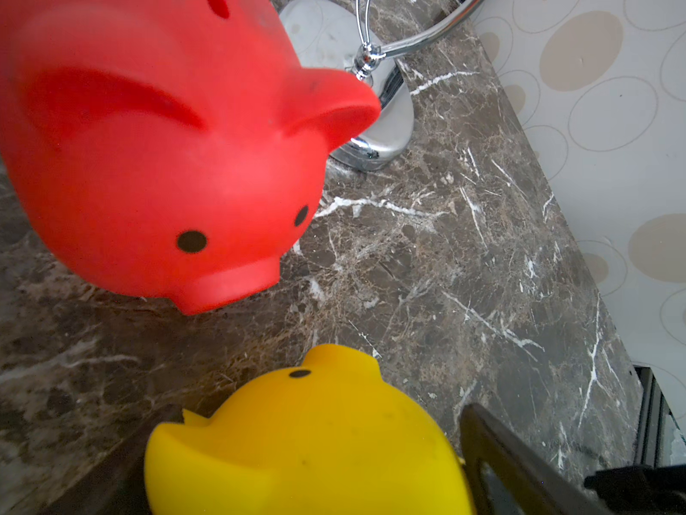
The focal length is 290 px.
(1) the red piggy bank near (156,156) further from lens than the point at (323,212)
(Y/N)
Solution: N
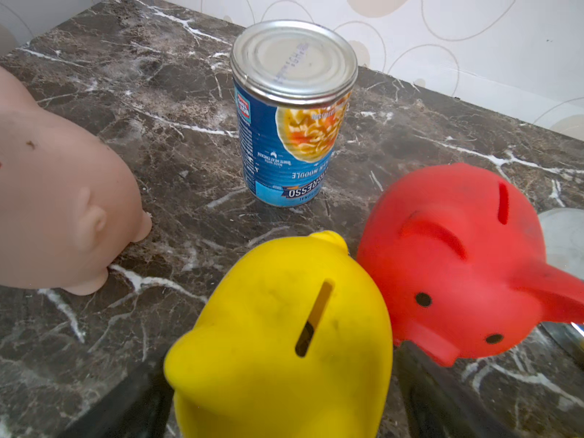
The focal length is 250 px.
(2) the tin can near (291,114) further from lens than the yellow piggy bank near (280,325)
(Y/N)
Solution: Y
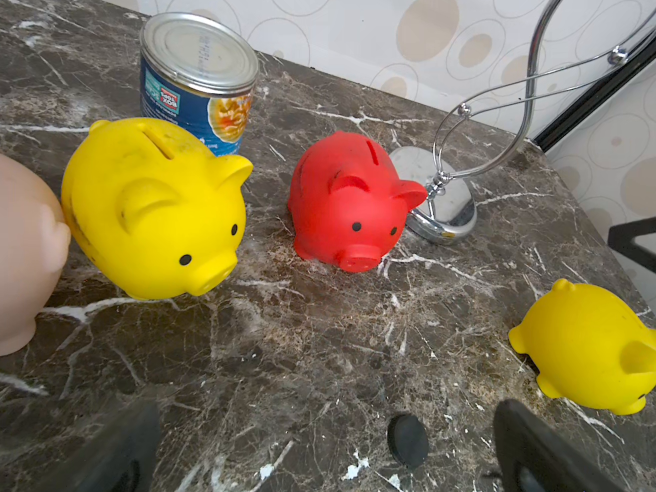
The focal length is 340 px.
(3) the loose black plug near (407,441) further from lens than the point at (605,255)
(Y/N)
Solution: N
